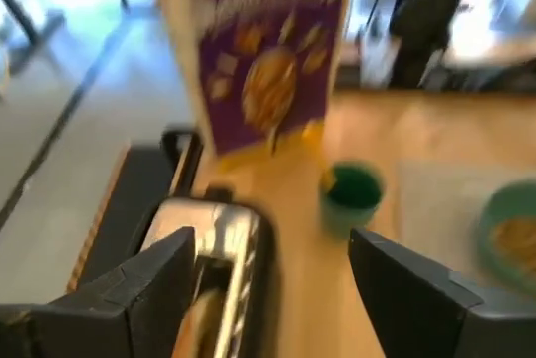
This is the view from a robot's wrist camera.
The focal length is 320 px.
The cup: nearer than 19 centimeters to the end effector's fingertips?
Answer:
no
